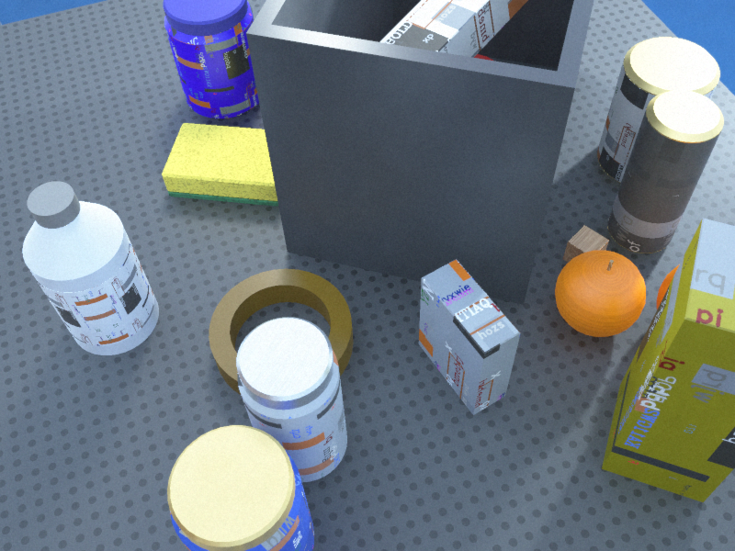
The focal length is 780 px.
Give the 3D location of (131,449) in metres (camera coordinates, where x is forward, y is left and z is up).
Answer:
(0.554, 0.168, -0.124)

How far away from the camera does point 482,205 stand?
537 millimetres

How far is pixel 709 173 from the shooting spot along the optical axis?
692 millimetres

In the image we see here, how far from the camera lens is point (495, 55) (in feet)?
2.577

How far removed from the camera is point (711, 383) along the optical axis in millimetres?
412

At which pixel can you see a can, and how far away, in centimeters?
(663, 169), 56.0 centimeters

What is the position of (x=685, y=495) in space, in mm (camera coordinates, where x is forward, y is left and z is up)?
(519, -213, -147)

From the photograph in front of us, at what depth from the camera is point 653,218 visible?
0.601 metres

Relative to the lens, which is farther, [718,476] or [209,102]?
[209,102]

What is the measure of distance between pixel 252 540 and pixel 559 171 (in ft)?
1.444

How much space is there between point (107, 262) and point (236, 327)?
11.7 centimetres

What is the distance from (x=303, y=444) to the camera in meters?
0.481

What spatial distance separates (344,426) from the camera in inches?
20.35

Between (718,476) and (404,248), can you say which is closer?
(718,476)

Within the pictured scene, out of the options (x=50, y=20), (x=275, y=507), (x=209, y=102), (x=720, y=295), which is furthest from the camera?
(x=50, y=20)

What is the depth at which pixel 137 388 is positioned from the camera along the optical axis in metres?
0.582

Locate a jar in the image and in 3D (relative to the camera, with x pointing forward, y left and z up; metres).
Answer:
[295,392], at (0.436, 0.041, -0.066)

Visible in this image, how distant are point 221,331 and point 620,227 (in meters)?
0.328

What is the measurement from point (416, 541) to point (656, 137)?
323 millimetres
